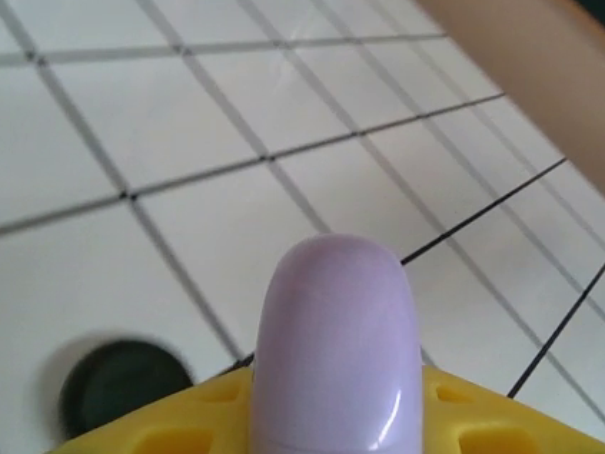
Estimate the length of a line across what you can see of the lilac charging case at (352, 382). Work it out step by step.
Physical span ~ 2.0 cm
Edges: (252, 382), (421, 382)
Span in pixels = 421 - 252 = 169 px
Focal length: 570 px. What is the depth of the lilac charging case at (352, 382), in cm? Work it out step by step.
Depth = focal length * physical span / span in pixels = 570 * 2.0 / 169 = 6.7 cm
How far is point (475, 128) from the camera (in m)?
0.551
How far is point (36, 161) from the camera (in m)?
0.266
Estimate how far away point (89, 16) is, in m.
0.355
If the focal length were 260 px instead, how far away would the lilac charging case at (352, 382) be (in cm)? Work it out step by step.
Depth = focal length * physical span / span in pixels = 260 * 2.0 / 169 = 3.1 cm
